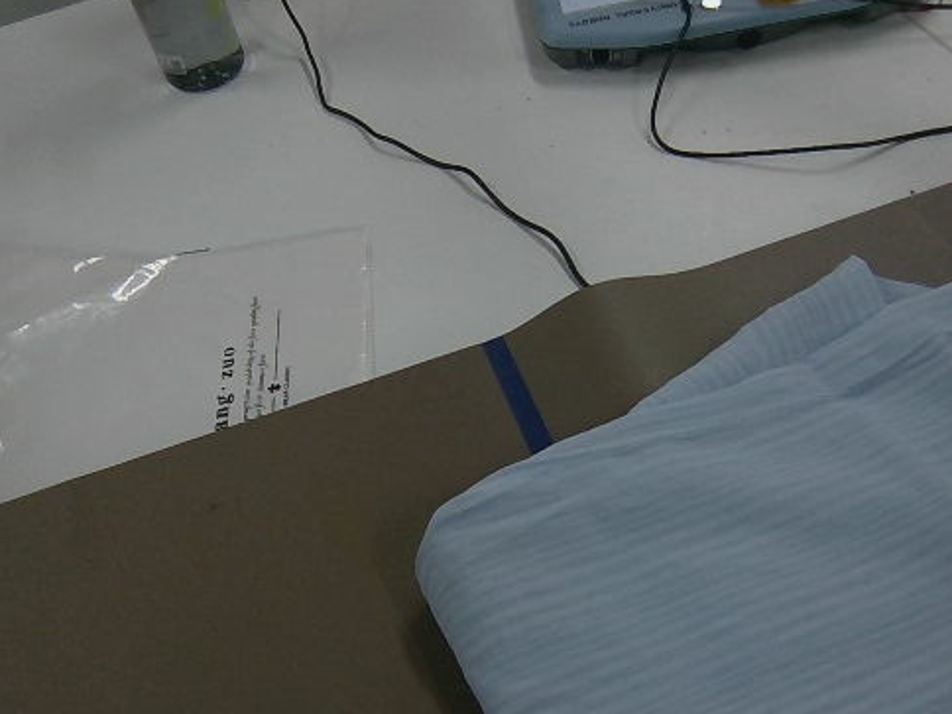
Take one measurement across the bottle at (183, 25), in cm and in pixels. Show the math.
Actual size ≈ 6.5 cm
Edges: (150, 38), (227, 8)
Size in pixels = √((227 - 150)² + (38 - 8)²) = 83 px
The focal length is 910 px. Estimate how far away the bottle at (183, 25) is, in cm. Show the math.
Depth = focal length × actual size / size in pixels = 910 × 6.5 / 83 = 71.3 cm
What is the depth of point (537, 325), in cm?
40.3
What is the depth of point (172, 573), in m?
0.36
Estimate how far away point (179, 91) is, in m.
0.76
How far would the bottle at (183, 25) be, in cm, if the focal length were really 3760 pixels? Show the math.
Depth = focal length × actual size / size in pixels = 3760 × 6.5 / 83 = 294.5 cm
